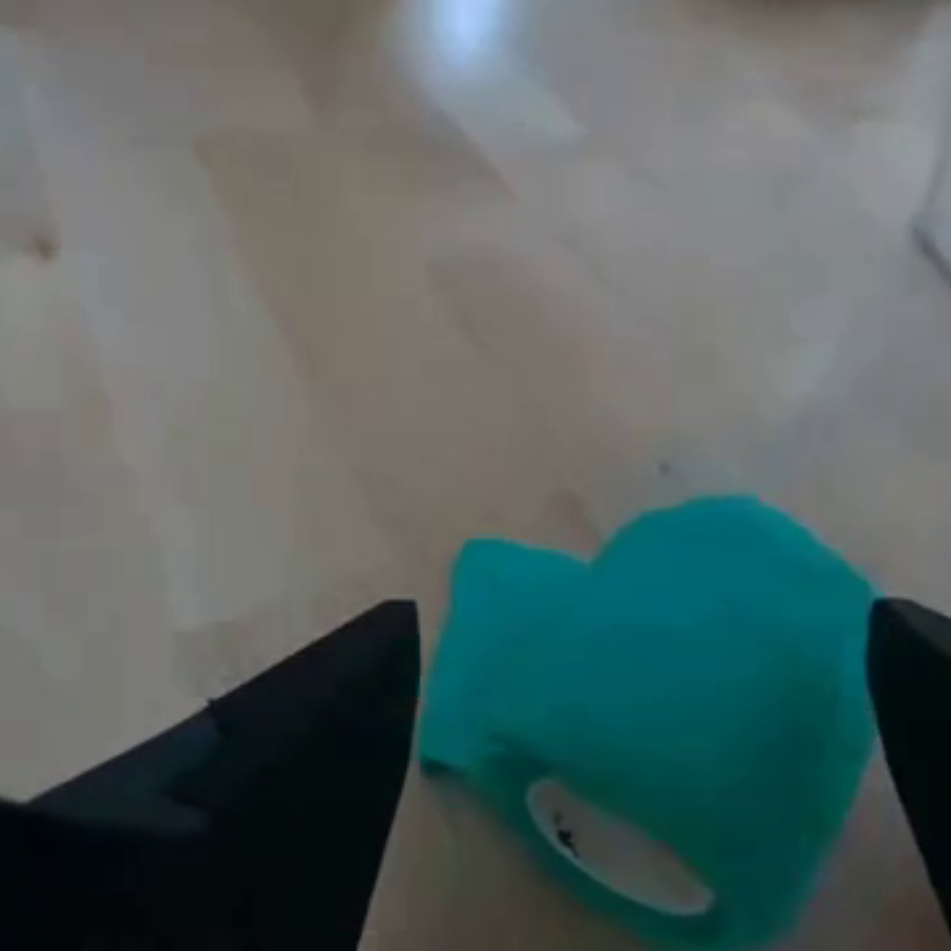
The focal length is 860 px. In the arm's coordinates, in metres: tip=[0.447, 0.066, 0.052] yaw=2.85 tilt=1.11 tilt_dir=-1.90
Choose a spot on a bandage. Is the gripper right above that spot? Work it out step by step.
Bandage: at (656, 693)
Spot straight below the gripper: (612, 709)
Offset right in the image ~ 0.006 m
Offset up in the image ~ 0.002 m
Image right, in the arm's axes = (cos(yaw), sin(yaw)) = (cos(2.85), sin(2.85)) = (-0.958, 0.287)
Image up, in the arm's axes = (-sin(yaw), cos(yaw)) = (-0.287, -0.958)
Move = offset right * image right + offset up * image up = 0.006 * (-0.958, 0.287) + 0.002 * (-0.287, -0.958) = (-0.006, 0.000) m
Target = tip + move = (0.447, 0.066) + (-0.006, 0.000) = (0.441, 0.066) m
Distance to move = sqrt((-0.006)**2 + 0.000**2) = 0.006 m
Lined up (within 0.02 m)? 0.006 < 0.02, so yes
